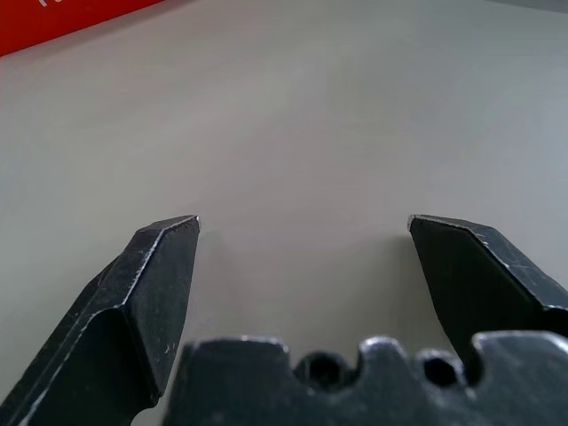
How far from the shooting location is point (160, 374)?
0.220 ft

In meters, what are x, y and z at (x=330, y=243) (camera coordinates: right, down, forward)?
(0.015, 0.009, 0.106)

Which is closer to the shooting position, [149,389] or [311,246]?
[149,389]

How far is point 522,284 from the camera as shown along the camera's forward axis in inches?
2.34

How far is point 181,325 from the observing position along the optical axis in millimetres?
82

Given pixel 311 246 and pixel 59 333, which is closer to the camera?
pixel 59 333

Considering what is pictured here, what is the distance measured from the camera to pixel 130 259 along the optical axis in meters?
0.067

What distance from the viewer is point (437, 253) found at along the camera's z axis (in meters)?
0.085

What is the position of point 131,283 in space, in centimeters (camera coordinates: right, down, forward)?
(-2.6, 1.3, 6.1)

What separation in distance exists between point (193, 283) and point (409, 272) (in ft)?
0.201

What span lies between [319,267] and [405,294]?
24 millimetres

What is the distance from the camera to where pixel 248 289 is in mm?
98

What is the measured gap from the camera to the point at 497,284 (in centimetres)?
6.4

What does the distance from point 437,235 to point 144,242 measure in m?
0.067

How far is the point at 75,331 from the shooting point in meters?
0.054

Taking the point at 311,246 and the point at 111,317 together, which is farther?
the point at 311,246

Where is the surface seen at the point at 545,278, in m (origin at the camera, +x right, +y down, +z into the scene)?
(0.047, 0.012, 0.061)

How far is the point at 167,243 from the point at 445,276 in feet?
0.210

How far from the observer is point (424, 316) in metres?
0.089
